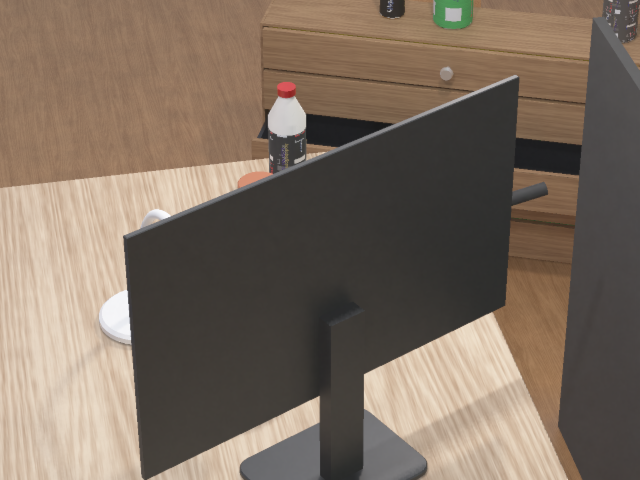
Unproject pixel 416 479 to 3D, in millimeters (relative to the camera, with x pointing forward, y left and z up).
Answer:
(2661, -131, -326)

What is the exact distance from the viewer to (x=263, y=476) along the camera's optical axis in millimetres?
2656

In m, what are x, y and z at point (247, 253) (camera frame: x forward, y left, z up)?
(2.368, 0.088, -0.016)

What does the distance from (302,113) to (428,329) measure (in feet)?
2.115

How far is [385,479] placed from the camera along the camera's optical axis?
2.650m

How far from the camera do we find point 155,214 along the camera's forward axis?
2.748 meters

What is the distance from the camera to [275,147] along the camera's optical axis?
320.1cm

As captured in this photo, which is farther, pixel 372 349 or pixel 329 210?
pixel 372 349

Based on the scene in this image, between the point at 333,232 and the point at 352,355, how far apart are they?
0.187m

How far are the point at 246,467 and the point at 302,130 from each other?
2.350 feet

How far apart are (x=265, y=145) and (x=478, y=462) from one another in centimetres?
155.5

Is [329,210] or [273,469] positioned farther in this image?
[273,469]

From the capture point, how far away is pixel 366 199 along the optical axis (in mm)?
2455

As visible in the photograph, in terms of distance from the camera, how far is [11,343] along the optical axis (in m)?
2.914

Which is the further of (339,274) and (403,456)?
(403,456)

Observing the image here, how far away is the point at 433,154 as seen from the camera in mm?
2494

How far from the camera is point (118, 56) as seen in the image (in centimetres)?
502.7
